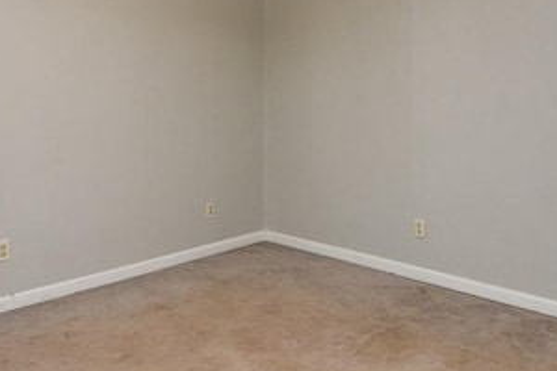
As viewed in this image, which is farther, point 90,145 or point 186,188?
point 186,188

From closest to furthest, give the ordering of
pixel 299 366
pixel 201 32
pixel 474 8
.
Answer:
1. pixel 299 366
2. pixel 474 8
3. pixel 201 32

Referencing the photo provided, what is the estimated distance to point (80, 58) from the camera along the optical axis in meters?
3.31

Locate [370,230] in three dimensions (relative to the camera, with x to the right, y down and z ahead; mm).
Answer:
(655, 299, 4056)

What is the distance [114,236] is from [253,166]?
4.51 ft

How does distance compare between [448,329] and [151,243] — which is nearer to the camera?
[448,329]

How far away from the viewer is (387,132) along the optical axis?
3.86 m

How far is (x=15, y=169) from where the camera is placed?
10.2 ft

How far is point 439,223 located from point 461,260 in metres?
0.26

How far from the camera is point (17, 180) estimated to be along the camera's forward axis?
3.13m

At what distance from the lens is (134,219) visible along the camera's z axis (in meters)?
3.77

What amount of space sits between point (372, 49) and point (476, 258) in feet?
5.10

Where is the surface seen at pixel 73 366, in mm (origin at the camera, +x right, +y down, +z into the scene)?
(-941, 803, 2579)

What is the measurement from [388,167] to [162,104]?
1674 mm

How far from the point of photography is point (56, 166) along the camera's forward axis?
3.30 meters

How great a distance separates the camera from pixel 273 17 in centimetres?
443

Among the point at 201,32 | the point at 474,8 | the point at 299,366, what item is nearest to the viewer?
the point at 299,366

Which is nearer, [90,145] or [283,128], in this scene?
[90,145]

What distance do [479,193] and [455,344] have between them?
39.8 inches

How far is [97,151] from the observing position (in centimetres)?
349

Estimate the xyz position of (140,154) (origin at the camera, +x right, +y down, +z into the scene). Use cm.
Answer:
(-97, -23, 375)

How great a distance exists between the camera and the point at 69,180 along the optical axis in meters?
3.37

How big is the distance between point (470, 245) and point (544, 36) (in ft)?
4.43
